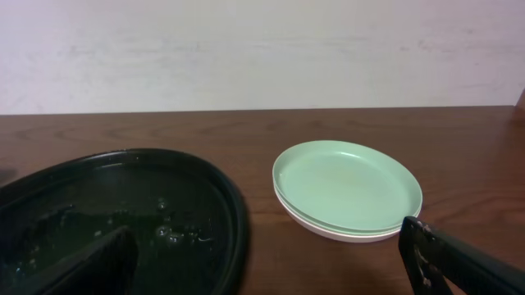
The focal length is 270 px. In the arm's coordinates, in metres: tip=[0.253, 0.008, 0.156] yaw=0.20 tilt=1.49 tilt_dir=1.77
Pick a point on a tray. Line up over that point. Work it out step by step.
Tray: pixel (234, 214)
Where the gripper would land: below the image
Error right in the image ≈ -0.036 m
Error up in the image ≈ 0.174 m
Image right, in the arm's axes = (cos(yaw), sin(yaw)) = (cos(0.20), sin(0.20)) = (0.980, 0.199)
Image up, in the arm's axes = (-sin(yaw), cos(yaw)) = (-0.199, 0.980)
Move = error right × image right + error up × image up = -0.036 × (0.980, 0.199) + 0.174 × (-0.199, 0.980) = (-0.070, 0.163) m
Goal = tip + move = (0.253, 0.008) + (-0.070, 0.163) = (0.183, 0.171) m
Length of the move = √((-0.070)² + 0.163²) = 0.177 m
Already lined up (within 0.02 m)? 0.177 ≥ 0.02, so no
